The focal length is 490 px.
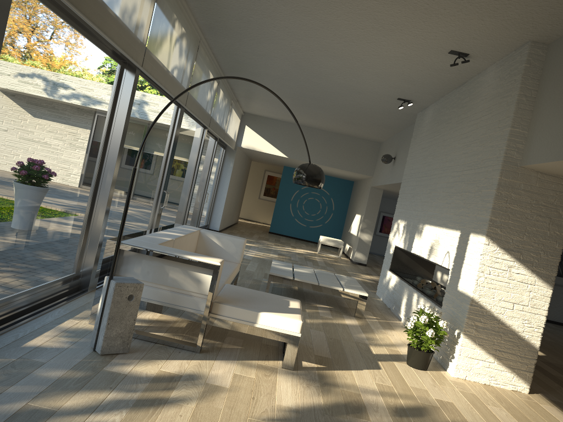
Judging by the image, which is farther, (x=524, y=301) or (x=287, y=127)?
(x=287, y=127)

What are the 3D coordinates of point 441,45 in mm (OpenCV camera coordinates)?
(1595, -1587, 4852)

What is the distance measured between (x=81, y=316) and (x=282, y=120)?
8.78 meters

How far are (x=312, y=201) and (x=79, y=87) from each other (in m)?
12.1

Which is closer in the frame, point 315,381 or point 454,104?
point 315,381

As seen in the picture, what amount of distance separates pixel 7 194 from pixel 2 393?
1.24 metres

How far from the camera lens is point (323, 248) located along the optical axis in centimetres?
1435

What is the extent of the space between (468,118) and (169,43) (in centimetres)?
335

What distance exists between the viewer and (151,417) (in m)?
2.45

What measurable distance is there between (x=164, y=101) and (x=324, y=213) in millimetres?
10367

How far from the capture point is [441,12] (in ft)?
13.6

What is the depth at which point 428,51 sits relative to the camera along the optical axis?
5.10m

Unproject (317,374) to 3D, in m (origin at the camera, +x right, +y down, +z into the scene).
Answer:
(0.27, 1.26, 3.62)

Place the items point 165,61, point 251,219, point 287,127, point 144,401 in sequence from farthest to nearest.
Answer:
point 251,219
point 287,127
point 165,61
point 144,401

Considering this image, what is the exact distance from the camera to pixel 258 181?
19.3 m

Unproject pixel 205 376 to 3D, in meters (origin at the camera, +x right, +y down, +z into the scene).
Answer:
(-0.49, 1.10, 3.12)

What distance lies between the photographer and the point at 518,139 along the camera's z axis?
429cm

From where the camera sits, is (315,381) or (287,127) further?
(287,127)

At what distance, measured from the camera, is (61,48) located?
329 cm

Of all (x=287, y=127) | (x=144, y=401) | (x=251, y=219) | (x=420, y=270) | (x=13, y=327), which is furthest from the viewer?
(x=251, y=219)

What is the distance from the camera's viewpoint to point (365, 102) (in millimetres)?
8044

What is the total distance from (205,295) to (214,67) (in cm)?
483

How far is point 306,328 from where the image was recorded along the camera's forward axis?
487 centimetres
